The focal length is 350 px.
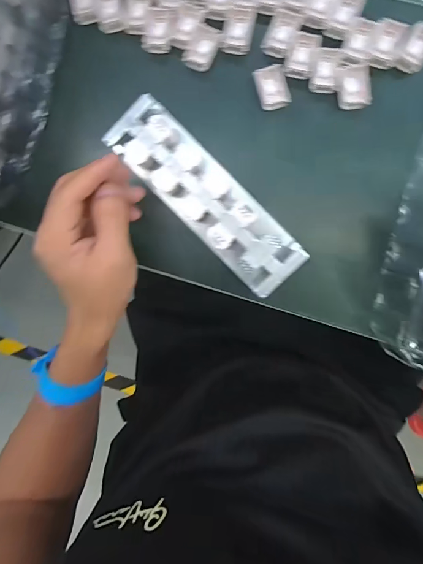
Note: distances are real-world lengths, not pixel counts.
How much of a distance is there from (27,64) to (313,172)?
290 millimetres

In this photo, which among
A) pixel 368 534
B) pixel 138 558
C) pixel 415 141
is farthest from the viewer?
pixel 415 141

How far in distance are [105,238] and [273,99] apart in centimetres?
19.2

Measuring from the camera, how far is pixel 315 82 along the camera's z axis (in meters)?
0.291

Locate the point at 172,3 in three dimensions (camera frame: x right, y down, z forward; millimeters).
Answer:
(-35, -251, 278)

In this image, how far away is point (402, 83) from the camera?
0.297m

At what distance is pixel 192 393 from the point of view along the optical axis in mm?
394

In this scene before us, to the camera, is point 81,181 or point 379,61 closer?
point 81,181

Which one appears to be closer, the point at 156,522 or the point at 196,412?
the point at 156,522

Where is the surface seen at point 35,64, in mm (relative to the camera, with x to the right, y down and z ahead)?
(-165, -205, 293)

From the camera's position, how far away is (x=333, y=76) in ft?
0.943

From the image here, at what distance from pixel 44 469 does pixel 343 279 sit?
32.1 centimetres

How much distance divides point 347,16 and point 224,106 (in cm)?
12.8

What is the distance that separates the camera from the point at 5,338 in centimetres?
120.6

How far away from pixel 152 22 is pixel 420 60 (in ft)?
0.776

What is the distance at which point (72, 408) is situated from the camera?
33.3cm

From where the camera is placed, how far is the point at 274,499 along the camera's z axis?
291 mm

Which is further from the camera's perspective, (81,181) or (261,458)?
(261,458)

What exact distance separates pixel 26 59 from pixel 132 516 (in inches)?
14.75

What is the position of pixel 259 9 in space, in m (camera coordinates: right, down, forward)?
(0.042, -0.242, 0.278)

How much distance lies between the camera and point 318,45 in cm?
28.1

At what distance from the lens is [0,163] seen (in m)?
0.293

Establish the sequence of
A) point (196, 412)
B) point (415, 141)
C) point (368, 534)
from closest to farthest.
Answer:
point (368, 534) → point (415, 141) → point (196, 412)
